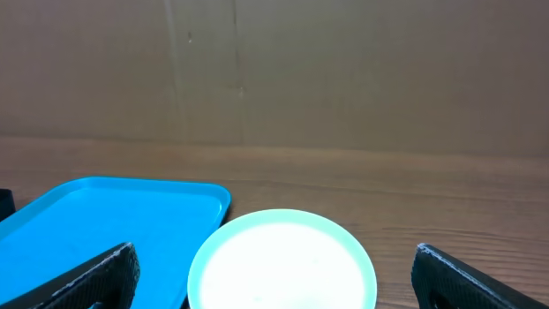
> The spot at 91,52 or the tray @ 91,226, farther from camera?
spot at 91,52
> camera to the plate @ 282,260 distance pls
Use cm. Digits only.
32.3
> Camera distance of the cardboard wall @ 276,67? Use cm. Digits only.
58.0
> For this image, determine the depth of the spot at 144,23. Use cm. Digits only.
58.5
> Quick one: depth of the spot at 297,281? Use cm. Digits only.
29.7
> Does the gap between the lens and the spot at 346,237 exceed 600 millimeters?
Nope.
